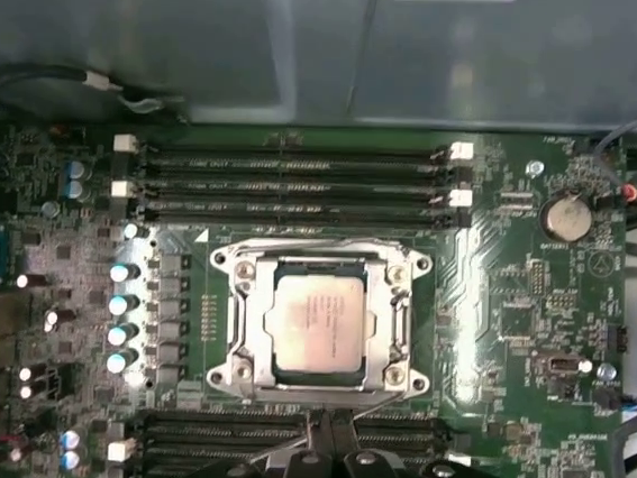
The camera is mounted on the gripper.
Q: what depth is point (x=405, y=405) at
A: It's about 206 mm away.
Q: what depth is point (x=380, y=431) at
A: It's about 201 mm away.
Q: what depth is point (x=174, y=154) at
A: It's about 206 mm away.
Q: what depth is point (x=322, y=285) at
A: It's about 200 mm away.
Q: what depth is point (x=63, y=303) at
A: It's about 204 mm away.
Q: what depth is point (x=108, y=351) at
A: It's about 203 mm away.
